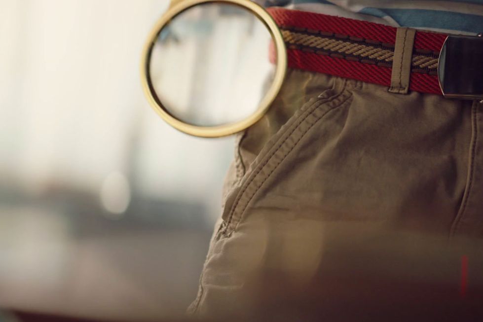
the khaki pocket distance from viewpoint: 37 cm.
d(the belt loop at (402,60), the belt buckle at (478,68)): 5 cm.
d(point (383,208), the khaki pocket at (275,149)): 8 cm.
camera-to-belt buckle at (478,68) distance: 37 cm.
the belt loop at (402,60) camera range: 37 cm.
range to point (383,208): 37 cm.
